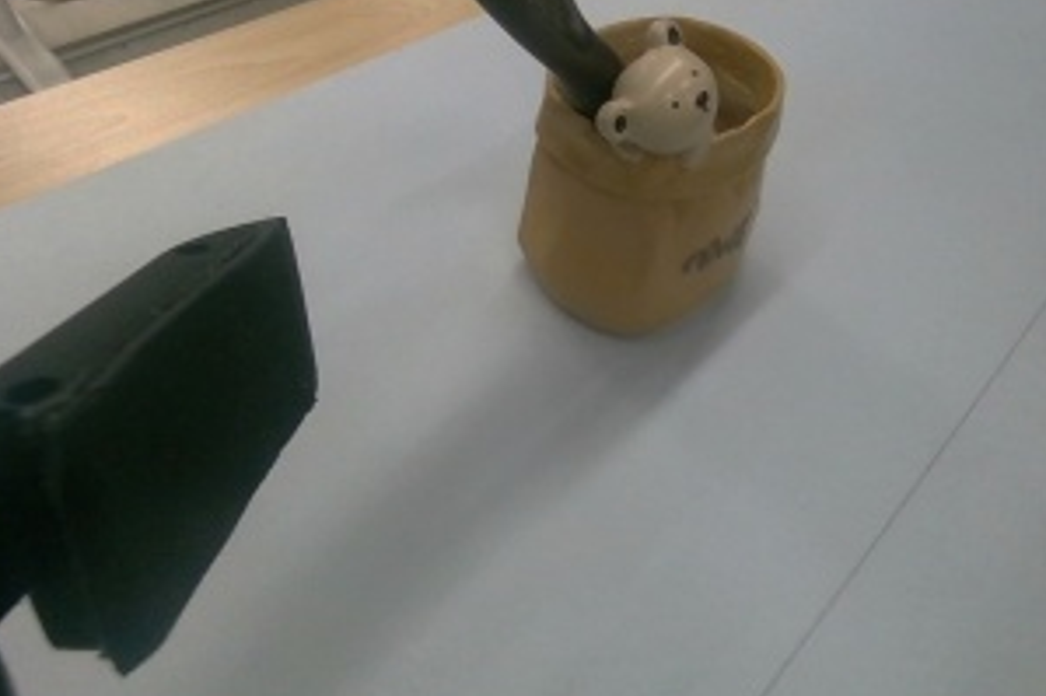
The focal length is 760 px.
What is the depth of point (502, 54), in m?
0.37
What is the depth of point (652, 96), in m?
0.19
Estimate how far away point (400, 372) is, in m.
0.24
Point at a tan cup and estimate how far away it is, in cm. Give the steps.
Pixel: (631, 236)
Edges: (538, 148), (755, 201)
Apparent size = √((755 − 538)² + (201 − 148)²) = 223 px
Real size ≈ 7.1 cm
Depth = focal length × real size / apparent size = 760 × 7.1 / 223 = 24.2 cm
